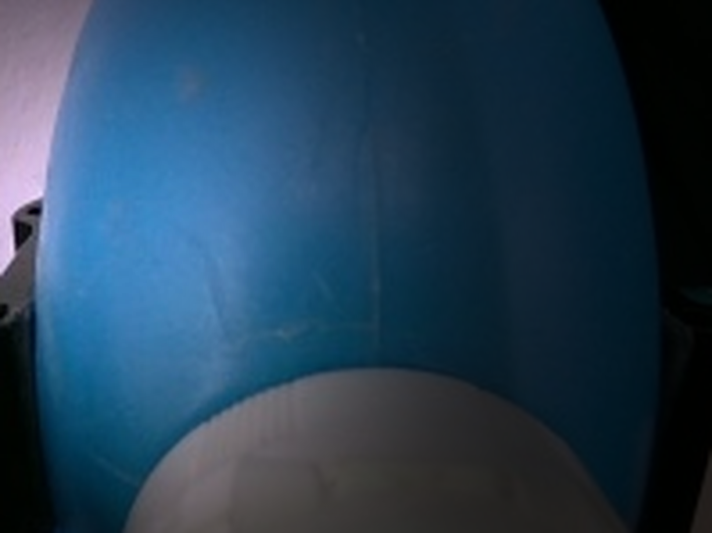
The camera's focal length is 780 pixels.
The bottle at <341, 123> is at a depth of 74mm.
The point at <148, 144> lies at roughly 74mm from the camera.
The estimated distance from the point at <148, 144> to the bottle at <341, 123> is 19mm.
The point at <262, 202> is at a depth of 72mm.
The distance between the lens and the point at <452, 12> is 80mm.
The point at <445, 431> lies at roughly 64mm from the camera.
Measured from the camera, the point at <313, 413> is 65mm away.
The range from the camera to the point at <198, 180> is 73mm.
